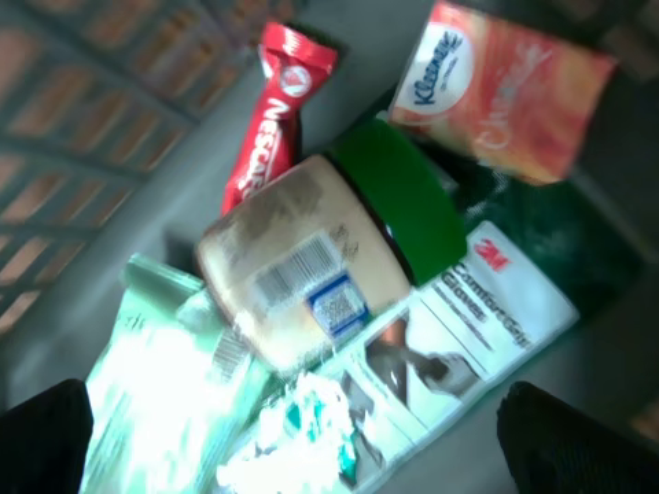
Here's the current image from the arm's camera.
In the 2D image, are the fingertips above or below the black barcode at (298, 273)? below
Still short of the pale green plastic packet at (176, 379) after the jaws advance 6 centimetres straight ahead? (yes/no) yes
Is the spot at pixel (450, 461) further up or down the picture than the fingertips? down
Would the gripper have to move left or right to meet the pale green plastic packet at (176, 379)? left
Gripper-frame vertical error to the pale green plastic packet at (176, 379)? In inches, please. down by 2.6 inches
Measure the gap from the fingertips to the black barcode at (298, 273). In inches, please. 2.3 inches
